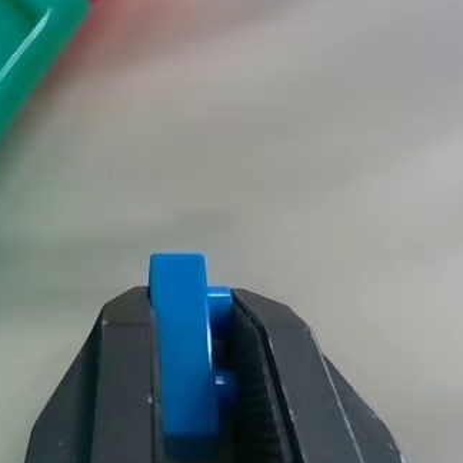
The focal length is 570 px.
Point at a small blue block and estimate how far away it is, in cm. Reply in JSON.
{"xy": [182, 359], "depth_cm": 8.3}
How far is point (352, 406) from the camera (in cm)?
6.6
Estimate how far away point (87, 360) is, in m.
0.074
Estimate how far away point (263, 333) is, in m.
0.078
